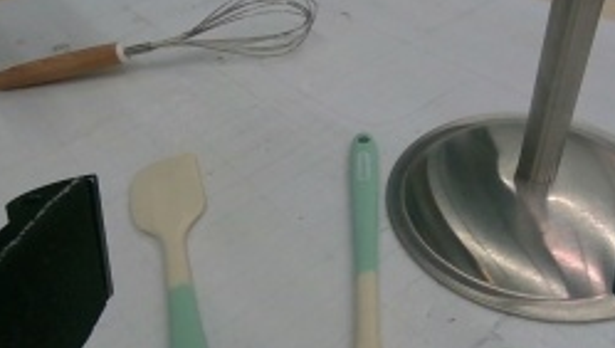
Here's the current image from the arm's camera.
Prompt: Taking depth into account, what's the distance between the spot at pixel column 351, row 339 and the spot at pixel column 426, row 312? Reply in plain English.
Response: They're about 1.4 in apart.

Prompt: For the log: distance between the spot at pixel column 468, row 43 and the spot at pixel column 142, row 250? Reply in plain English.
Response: About 11.1 in, straight-line.

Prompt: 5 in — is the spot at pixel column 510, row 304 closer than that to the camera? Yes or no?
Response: No

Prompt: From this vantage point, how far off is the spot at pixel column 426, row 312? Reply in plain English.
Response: I'd estimate 9.2 in.

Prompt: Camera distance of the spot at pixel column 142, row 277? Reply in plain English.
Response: It's roughly 10.5 in from the lens.

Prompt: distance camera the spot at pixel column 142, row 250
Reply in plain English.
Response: Estimated at 11.0 in.

